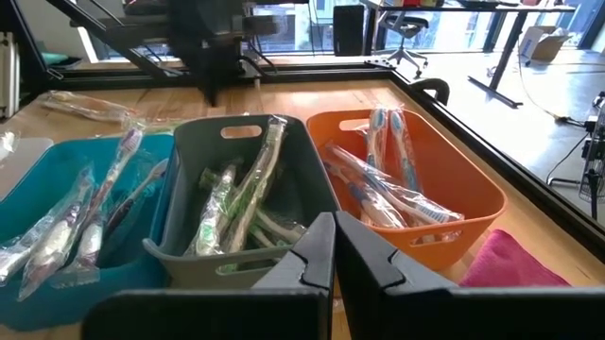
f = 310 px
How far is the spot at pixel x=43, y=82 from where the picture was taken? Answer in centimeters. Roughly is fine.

About 58 centimeters

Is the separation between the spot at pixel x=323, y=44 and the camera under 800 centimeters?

Yep

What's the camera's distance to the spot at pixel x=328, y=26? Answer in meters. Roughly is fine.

About 3.49 meters

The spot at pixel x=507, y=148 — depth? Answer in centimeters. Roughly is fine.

About 216 centimeters

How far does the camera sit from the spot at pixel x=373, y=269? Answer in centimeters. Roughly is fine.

About 6 centimeters

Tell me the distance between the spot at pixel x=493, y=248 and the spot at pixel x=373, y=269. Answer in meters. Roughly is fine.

About 0.29 meters

